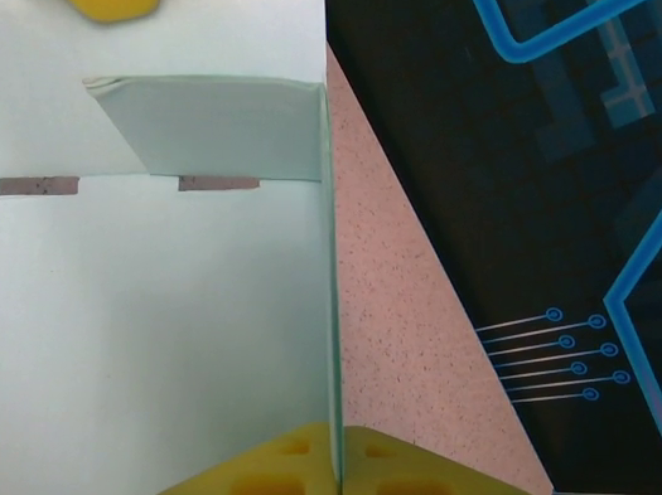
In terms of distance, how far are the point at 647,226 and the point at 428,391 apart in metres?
0.26

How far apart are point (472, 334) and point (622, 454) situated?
0.765ft

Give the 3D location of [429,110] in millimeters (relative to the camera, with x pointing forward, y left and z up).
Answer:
(523, -103, 144)

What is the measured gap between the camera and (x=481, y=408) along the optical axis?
543 mm

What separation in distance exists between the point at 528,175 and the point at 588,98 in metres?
0.09

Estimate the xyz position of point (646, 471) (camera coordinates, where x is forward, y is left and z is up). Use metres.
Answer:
(0.565, -0.372, -0.265)

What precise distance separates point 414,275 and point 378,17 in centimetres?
26.7

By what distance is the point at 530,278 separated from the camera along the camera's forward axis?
54.4cm

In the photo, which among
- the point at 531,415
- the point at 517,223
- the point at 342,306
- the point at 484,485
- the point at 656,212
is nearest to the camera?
the point at 484,485

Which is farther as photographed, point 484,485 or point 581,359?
point 581,359

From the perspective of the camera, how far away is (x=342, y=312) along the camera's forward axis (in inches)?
16.58

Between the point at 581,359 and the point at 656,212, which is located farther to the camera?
the point at 581,359

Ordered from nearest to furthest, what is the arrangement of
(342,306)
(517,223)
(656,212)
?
(342,306) < (656,212) < (517,223)

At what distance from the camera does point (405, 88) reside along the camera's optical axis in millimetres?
526

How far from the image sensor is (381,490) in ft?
0.22

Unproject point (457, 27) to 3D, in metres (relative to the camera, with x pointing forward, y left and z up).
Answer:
(0.475, -0.120, 0.210)

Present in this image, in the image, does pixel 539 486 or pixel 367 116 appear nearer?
pixel 367 116

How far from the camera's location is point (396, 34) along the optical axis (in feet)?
1.66

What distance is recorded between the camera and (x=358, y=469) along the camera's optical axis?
2.79 inches

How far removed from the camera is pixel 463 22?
1.542ft

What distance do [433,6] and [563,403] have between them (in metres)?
0.47

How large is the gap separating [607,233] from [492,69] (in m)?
0.20

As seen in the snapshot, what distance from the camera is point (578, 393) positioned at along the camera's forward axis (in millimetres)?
571
